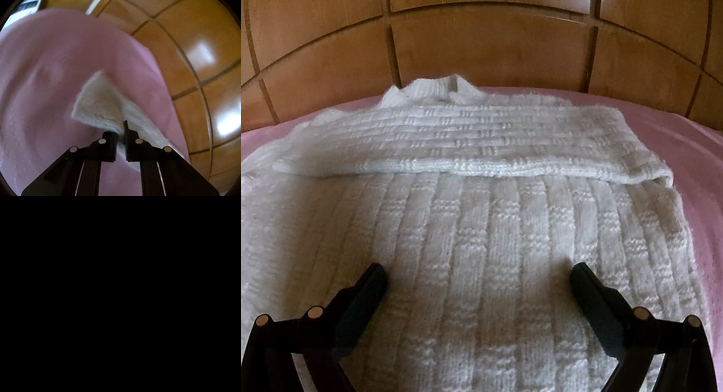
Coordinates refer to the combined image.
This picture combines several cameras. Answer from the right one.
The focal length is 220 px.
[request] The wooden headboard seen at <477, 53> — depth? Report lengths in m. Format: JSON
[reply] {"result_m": 0.387}
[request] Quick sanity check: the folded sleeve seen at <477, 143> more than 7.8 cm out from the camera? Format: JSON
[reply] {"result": true}
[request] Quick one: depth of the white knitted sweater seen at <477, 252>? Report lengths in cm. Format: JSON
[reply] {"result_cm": 11.9}
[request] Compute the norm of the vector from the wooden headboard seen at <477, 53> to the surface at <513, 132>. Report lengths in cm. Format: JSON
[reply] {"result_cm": 30.6}
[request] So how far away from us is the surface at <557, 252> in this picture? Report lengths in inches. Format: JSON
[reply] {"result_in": 4.7}
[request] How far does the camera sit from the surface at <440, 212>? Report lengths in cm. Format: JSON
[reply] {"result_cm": 13.6}
